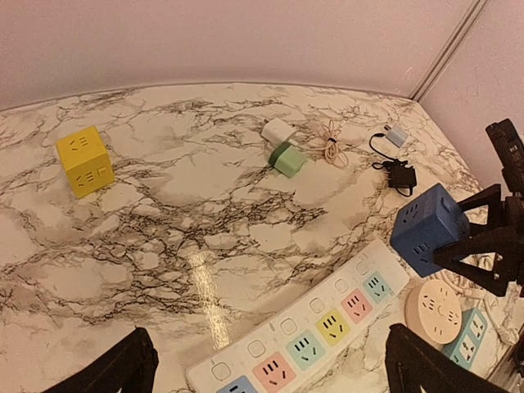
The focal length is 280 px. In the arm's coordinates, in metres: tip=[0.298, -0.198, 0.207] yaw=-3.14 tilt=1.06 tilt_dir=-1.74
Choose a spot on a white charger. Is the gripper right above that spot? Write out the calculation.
White charger: at (278, 130)
Spot straight below the gripper: (218, 359)
Error right in the picture ≈ 0.070 m
Error up in the picture ≈ 0.335 m
Picture right, in the arm's axes = (cos(yaw), sin(yaw)) = (cos(-3.14), sin(-3.14)) = (-1.000, -0.002)
Picture up, in the arm's axes = (-sin(yaw), cos(yaw)) = (0.002, -1.000)
Move = error right · picture right + error up · picture up = 0.070 · (-1.000, -0.002) + 0.335 · (0.002, -1.000) = (-0.069, -0.335) m
Goal = tip + move = (0.298, -0.198) + (-0.069, -0.335) = (0.229, -0.533) m
Distance to move = √((-0.069)² + (-0.335)²) = 0.342 m
Lined up (within 0.02 m)? 0.342 ≥ 0.02, so no
